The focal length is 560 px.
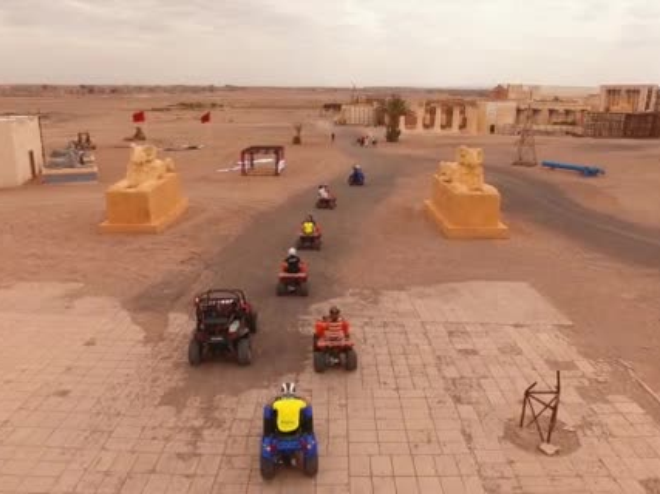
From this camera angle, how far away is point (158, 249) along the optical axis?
16.4 metres

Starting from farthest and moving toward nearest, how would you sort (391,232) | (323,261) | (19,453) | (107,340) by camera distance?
(391,232) > (323,261) > (107,340) > (19,453)

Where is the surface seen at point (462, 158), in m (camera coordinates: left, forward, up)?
(-4.57, 19.07, 3.05)

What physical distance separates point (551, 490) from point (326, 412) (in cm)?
319

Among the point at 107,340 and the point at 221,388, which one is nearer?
the point at 221,388

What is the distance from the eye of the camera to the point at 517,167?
33.6 metres

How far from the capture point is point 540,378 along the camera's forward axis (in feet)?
30.6

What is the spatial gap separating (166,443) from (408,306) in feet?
20.9

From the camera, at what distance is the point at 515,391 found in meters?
8.92

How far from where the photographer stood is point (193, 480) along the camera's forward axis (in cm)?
691

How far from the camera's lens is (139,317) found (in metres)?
11.8

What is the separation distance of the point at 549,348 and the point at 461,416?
10.4 feet

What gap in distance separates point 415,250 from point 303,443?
34.9 ft

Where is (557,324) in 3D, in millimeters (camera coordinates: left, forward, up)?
(-4732, 11535, -1626)

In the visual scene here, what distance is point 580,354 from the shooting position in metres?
10.3

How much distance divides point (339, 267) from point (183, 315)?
4.75 metres

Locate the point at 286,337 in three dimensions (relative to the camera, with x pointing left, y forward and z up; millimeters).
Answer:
(840, 10832, -1757)

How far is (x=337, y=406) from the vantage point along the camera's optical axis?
848 centimetres

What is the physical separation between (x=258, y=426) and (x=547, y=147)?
136 feet

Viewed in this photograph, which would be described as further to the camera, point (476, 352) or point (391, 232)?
point (391, 232)

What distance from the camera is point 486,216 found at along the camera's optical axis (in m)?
17.9

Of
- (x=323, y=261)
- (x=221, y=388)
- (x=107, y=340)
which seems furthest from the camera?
(x=323, y=261)

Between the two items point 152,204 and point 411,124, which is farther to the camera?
point 411,124
